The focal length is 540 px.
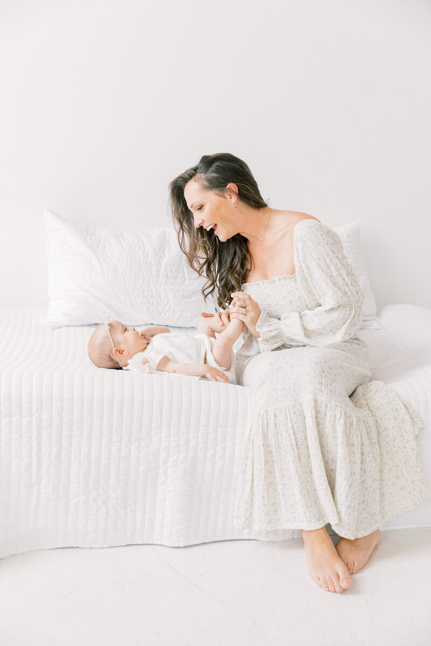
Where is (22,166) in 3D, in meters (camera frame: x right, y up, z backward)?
(-0.82, 0.67, -2.32)

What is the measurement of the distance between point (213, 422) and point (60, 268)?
1081 mm

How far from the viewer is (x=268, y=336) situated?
1.74 meters

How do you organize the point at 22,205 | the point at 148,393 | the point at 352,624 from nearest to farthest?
the point at 352,624 < the point at 148,393 < the point at 22,205

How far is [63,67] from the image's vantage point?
2.27 metres

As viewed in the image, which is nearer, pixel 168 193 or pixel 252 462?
pixel 252 462

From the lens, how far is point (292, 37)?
95.3 inches

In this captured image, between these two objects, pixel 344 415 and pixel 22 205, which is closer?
pixel 344 415

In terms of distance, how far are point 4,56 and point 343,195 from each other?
160cm

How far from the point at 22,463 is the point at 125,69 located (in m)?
1.68

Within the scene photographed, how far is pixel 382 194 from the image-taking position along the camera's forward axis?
264cm

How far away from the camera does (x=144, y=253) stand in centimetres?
225

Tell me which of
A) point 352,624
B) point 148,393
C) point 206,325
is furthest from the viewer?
point 206,325

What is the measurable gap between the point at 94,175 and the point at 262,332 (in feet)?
3.79

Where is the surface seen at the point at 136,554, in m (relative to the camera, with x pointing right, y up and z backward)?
(-0.22, -0.63, -1.49)

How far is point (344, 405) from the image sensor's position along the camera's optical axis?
146 cm

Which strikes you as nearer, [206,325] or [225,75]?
[206,325]

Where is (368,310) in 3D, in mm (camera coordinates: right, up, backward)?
(682, 54, -2432)

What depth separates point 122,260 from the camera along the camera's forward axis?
7.27 feet

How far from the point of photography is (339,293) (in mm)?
1654

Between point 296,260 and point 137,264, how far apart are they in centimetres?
77

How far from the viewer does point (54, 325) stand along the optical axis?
7.06ft

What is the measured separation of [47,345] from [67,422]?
53cm
